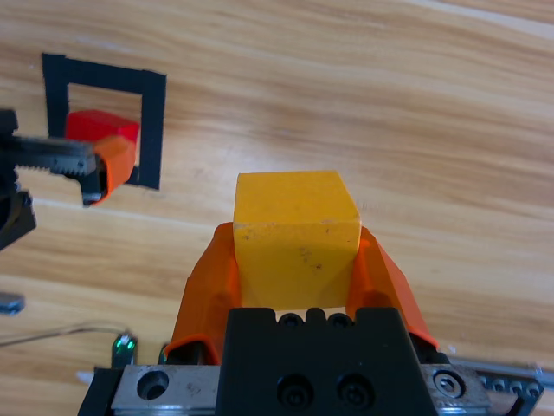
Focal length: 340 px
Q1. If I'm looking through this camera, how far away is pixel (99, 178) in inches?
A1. I'd say 7.6 inches.

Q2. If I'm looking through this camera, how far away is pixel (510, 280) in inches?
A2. I'd say 13.9 inches.

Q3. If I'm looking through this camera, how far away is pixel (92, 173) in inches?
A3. I'd say 7.3 inches.

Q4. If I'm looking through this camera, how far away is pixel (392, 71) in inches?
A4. I'd say 11.0 inches.

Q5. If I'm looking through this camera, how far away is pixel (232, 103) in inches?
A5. I'd say 11.4 inches.

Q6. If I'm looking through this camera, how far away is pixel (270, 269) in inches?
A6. I'd say 5.0 inches.

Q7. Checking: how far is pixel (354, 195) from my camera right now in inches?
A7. 12.5 inches or so.

